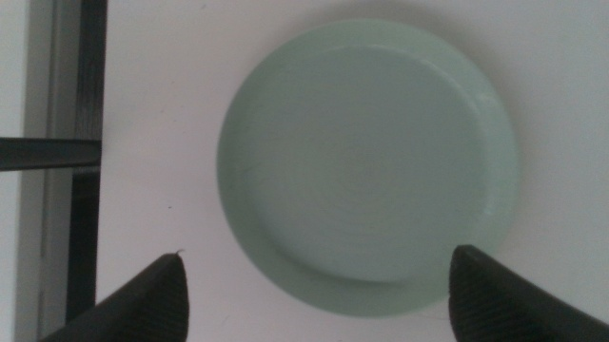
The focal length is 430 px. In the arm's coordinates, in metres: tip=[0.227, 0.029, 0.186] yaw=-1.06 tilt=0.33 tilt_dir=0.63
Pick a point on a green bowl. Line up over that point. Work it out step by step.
Green bowl: pixel (368, 153)
Spot straight below the gripper: (322, 207)
Gap right in the picture ≈ 0.031 m
Gap up in the picture ≈ 0.034 m
Picture right, in the arm's axes = (cos(yaw), sin(yaw)) = (cos(-1.06), sin(-1.06)) = (0.489, -0.872)
Picture up, in the arm's axes = (-sin(yaw), cos(yaw)) = (0.872, 0.489)
Move = gap right × picture right + gap up × picture up = 0.031 × (0.489, -0.872) + 0.034 × (0.872, 0.489) = (0.045, -0.010) m
Goal = tip + move = (0.227, 0.029) + (0.045, -0.010) = (0.272, 0.019) m
Length of the move = √(0.045² + (-0.010)²) = 0.046 m
Already lined up (within 0.02 m)? 0.046 ≥ 0.02, so no
